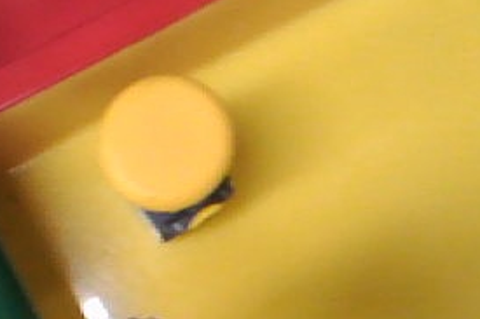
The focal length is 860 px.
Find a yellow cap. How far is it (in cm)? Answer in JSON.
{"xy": [164, 129], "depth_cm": 23.6}
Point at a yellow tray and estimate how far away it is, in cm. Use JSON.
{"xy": [447, 243], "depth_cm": 30.4}
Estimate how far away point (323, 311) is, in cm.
30.4
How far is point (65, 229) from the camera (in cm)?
31.2
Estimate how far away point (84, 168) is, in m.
0.314
